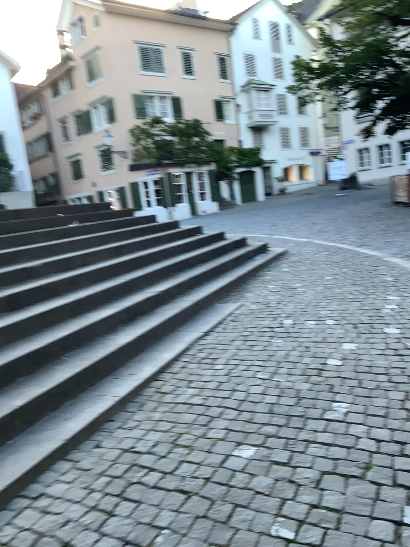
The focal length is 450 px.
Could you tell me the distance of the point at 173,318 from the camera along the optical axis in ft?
14.3

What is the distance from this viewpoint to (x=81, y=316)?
385 cm

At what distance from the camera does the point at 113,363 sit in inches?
132

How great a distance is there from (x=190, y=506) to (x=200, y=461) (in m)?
0.31

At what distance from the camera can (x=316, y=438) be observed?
2.27 m

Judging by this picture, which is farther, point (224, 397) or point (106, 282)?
point (106, 282)

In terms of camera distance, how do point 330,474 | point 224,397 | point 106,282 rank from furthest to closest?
1. point 106,282
2. point 224,397
3. point 330,474

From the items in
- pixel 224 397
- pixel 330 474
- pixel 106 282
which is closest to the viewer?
pixel 330 474

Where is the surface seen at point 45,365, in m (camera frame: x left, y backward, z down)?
(1.09, -3.10, 0.67)

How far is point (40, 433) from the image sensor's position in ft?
8.18

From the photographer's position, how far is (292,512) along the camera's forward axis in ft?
5.84

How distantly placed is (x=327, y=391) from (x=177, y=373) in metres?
1.06

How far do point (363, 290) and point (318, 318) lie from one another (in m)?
0.96

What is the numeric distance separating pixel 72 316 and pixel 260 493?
94.6 inches

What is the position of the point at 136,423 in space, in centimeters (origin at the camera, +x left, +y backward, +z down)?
(39, -263, 90)

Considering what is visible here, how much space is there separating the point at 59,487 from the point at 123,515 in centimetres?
40

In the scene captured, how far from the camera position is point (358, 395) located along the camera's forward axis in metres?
2.66

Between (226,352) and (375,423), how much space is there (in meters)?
1.42

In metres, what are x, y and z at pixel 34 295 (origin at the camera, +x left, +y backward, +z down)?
(1.50, -4.01, 0.24)

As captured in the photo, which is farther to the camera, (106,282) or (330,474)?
(106,282)

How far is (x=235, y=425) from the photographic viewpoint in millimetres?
2480

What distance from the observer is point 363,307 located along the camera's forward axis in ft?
14.1
